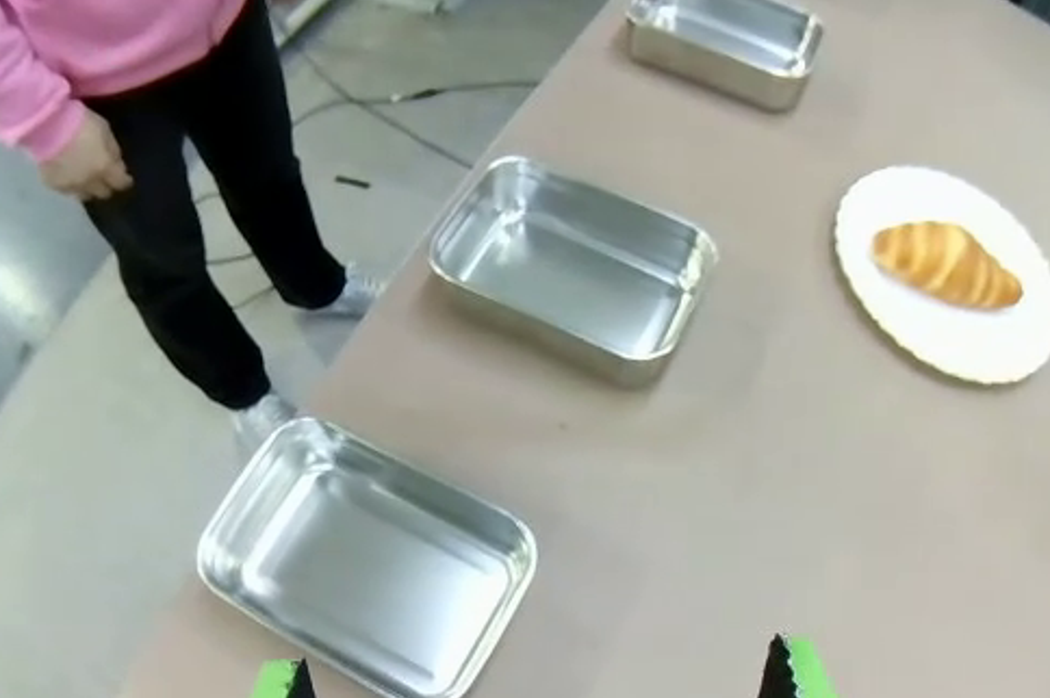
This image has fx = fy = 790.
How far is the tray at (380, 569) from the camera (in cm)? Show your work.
True span ≈ 13.2 cm
Edge pixels: (313, 654), (416, 471)
Apparent span = √((416 - 313)² + (654 - 471)²) = 210 px
Distance = focal length × true span / apparent span = 790 × 13.2 / 210 = 49.7 cm
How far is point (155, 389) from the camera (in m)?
1.629
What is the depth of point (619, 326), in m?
0.566
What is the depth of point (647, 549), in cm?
50.2
